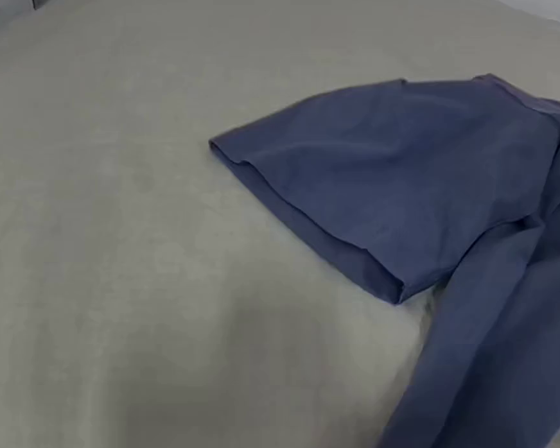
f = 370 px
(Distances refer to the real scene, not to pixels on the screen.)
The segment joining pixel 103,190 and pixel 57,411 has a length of 119mm.
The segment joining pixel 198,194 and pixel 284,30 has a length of 242mm.
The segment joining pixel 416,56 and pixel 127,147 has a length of 265mm.
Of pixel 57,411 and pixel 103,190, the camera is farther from pixel 103,190.
